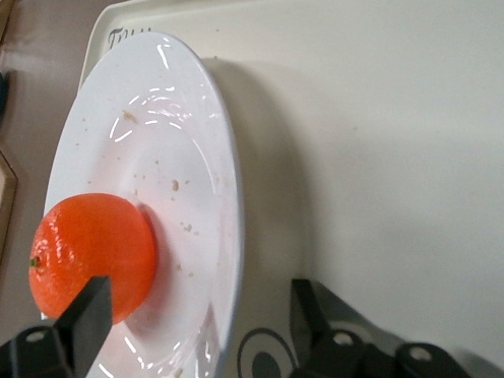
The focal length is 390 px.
lateral correction for the plate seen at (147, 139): Left.
end effector tip to the orange seen at (96, 235) distance: 65 millimetres.
gripper-frame vertical shift to the plate: Up 58 millimetres.
